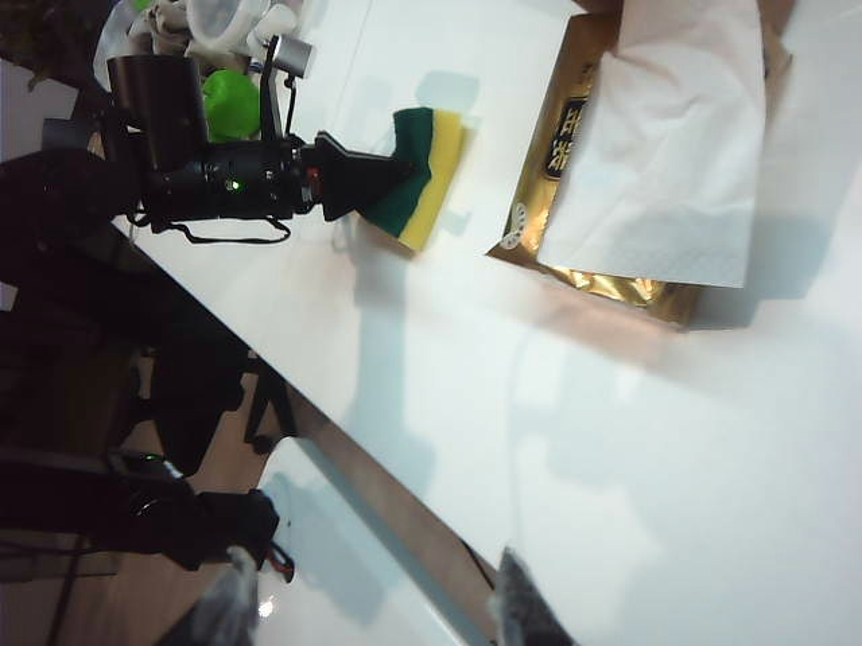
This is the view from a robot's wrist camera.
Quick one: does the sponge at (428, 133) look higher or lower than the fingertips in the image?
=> higher
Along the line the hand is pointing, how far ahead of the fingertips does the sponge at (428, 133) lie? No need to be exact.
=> roughly 0.40 m
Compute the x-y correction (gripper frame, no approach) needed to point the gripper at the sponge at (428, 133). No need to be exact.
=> left: 0.01 m / down: 0.04 m
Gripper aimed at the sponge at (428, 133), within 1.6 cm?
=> nope
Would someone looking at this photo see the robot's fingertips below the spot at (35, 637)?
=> nope
